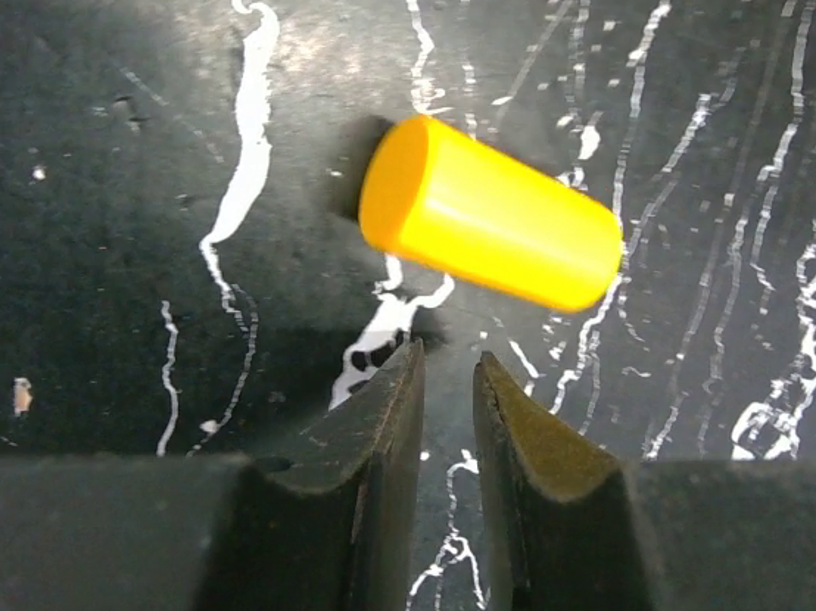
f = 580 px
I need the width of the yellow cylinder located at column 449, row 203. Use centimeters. 2.7 centimeters
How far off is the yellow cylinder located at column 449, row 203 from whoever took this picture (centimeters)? 11.3 centimeters
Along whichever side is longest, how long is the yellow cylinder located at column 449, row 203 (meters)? 0.063 meters
